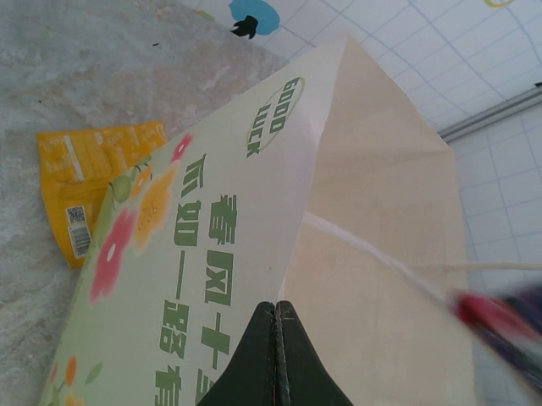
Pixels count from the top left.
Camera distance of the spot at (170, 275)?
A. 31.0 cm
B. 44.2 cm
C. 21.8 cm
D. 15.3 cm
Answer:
D. 15.3 cm
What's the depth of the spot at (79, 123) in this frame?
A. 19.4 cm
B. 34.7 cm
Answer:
B. 34.7 cm
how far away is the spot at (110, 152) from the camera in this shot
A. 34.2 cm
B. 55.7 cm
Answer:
A. 34.2 cm
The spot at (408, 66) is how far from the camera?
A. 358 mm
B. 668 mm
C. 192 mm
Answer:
B. 668 mm
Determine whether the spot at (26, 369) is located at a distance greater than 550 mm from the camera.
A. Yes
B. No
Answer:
B. No
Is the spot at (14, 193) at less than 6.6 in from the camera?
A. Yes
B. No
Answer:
B. No
